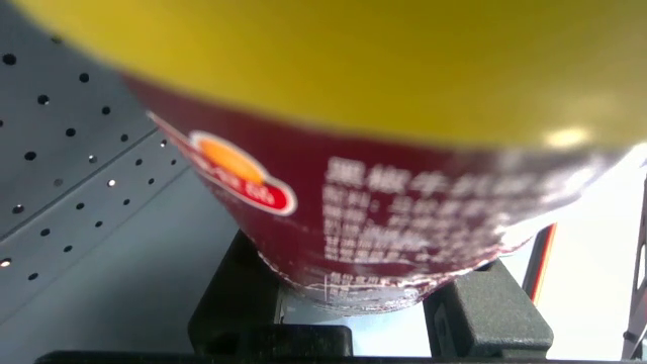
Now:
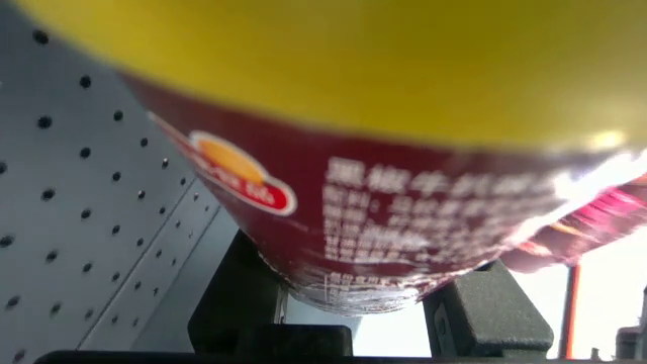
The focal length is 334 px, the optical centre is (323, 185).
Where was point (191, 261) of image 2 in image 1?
[167, 188]
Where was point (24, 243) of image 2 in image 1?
[24, 73]
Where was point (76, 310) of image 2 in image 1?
[48, 172]
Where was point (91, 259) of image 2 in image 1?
[76, 126]
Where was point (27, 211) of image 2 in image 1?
[35, 45]
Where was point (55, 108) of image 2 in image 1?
out of view
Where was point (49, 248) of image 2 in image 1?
[43, 91]
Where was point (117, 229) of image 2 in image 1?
[107, 112]
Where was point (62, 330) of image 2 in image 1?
[30, 184]
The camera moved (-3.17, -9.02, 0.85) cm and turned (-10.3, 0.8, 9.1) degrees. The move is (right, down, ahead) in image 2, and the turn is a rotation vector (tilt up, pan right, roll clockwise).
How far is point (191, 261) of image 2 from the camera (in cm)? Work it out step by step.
Match in image 1: (167, 188)
Lens distortion: small
Without the rotation = (167, 188) rotated by (10.3, -0.8, -9.1) degrees = (158, 153)
Parallax in y = 153 - 261 = -108 px
Pixels from centre = 153 - 185 = -32 px
Depth = (focal length × move down - pixels from centre × move ahead) / parallax = (334 × (-9.02) - (-32) × 0.85) / (-108) = (-3012.68 - (-27.2)) / (-108) = -2985.48 / (-108) = 27.6 cm
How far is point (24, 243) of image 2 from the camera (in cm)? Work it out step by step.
Match in image 1: (24, 73)
Lens distortion: small
Without the rotation = (24, 73) rotated by (10.3, -0.8, -9.1) degrees = (-26, 55)
Parallax in y = 55 - 243 = -188 px
Pixels from centre = 55 - 185 = -130 px
Depth = (focal length × move down - pixels from centre × move ahead) / parallax = (334 × (-9.02) - (-130) × 0.85) / (-188) = (-3012.68 - (-110.5)) / (-188) = -2902.18 / (-188) = 15.4 cm
